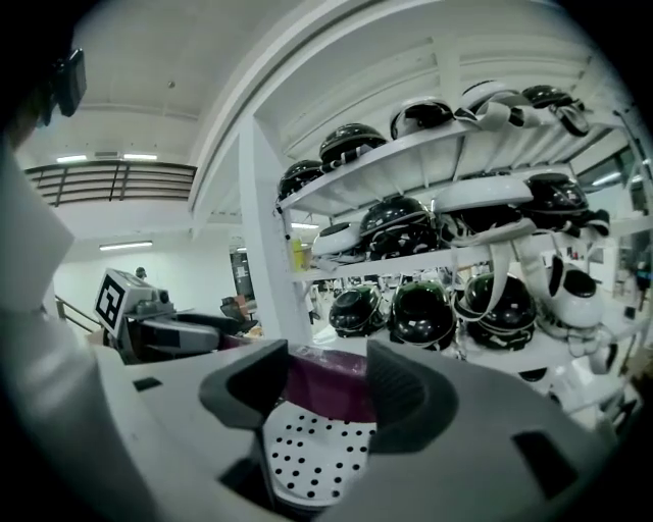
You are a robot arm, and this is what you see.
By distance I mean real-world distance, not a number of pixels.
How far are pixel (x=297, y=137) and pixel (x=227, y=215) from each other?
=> 89.8 in
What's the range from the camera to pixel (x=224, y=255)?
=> 147.0 in
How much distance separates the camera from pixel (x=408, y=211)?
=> 19.9 in
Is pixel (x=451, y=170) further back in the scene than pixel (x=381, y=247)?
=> yes
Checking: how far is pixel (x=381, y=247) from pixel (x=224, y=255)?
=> 172.3 in
